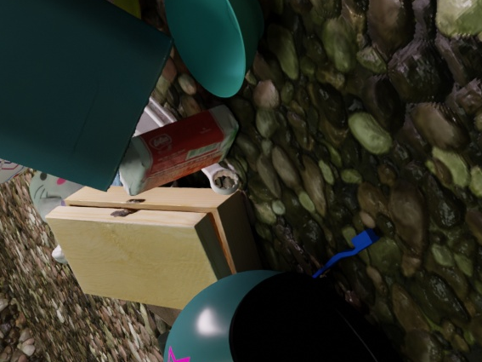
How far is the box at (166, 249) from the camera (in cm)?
90.8
